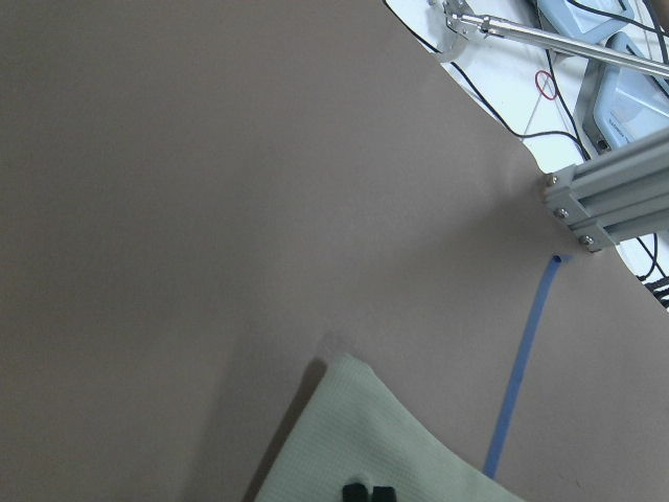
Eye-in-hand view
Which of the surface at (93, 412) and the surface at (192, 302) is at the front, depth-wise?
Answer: That's the surface at (93, 412).
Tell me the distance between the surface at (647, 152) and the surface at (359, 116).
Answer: I get 19.0 cm.
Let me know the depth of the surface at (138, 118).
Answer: That's 23.5 cm.
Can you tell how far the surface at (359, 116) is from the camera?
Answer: Depth: 30.7 cm.
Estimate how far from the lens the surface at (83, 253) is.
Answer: Roughly 20.7 cm from the viewpoint.
